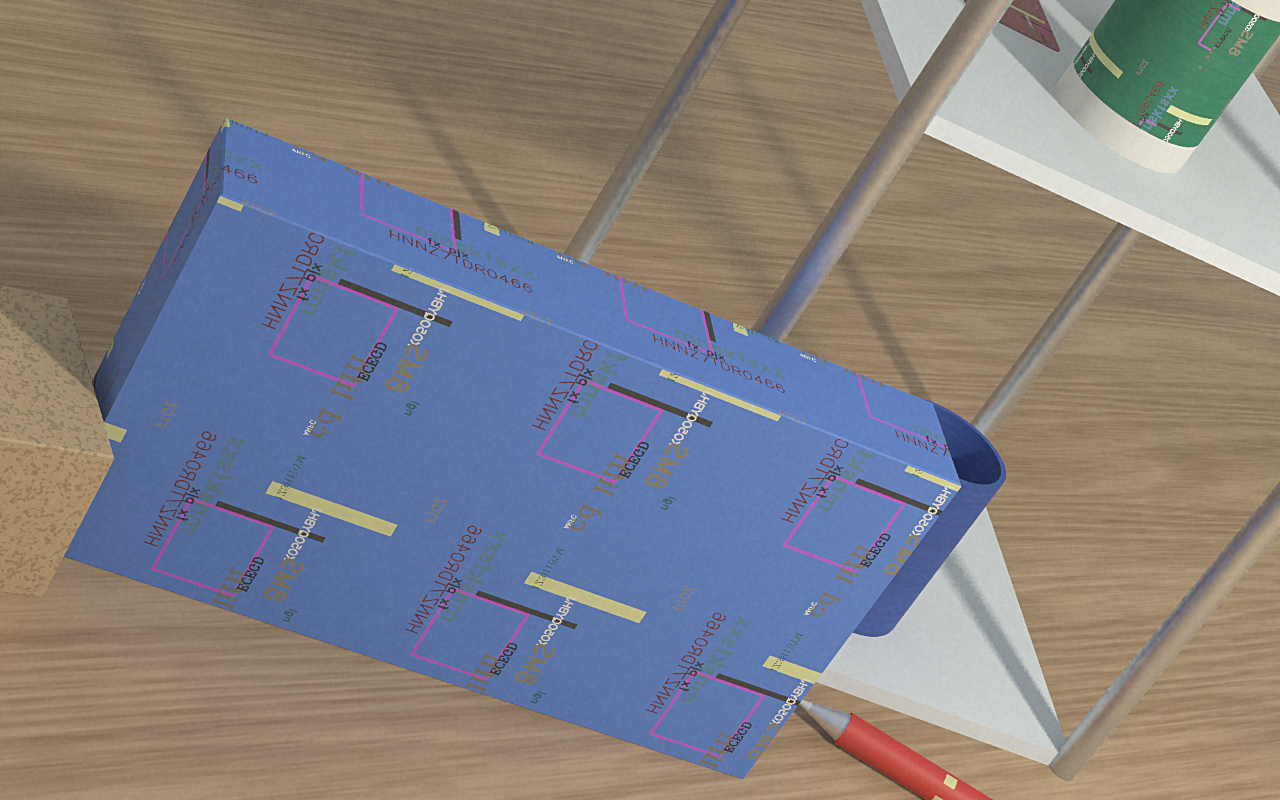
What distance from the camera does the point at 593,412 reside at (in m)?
0.988

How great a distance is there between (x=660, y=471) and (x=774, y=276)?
1.812 ft

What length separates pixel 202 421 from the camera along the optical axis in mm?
971

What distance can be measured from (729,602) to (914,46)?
25.7 cm

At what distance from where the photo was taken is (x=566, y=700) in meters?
1.077

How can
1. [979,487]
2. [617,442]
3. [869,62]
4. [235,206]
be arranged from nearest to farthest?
[235,206]
[617,442]
[979,487]
[869,62]

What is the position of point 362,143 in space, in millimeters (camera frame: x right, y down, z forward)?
(-158, -146, 1409)

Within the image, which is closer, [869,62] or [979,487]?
[979,487]

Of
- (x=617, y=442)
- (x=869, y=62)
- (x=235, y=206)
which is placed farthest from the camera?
(x=869, y=62)

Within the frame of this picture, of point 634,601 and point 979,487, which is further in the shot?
point 979,487

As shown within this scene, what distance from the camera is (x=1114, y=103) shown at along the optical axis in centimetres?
110.6

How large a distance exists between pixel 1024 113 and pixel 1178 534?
20.91 inches

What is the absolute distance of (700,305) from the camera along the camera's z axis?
146.4 centimetres

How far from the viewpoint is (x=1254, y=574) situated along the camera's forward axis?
1560 mm

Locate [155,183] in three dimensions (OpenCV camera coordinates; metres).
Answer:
(-0.247, -0.110, 1.262)

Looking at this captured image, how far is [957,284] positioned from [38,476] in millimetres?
875

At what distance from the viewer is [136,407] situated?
0.963 meters

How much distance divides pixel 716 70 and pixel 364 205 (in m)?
0.835

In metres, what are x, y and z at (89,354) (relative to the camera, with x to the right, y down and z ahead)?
(-0.248, -0.021, 1.119)

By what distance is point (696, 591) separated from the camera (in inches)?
41.29

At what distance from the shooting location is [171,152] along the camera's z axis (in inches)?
50.95

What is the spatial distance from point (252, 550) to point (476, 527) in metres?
0.092
